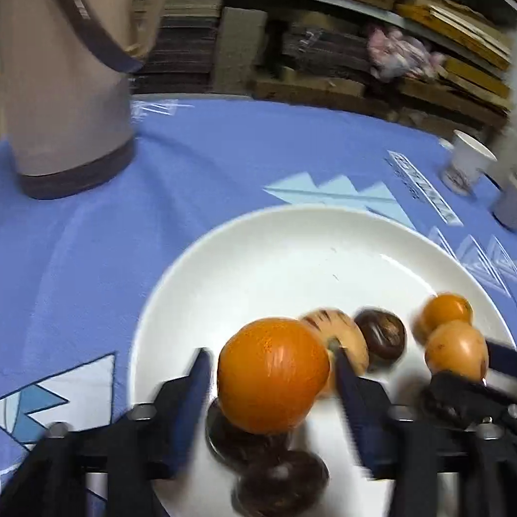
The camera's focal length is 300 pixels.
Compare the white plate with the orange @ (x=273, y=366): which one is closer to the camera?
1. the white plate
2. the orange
2

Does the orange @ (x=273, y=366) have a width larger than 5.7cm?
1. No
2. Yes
1

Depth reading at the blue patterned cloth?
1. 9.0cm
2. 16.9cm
2

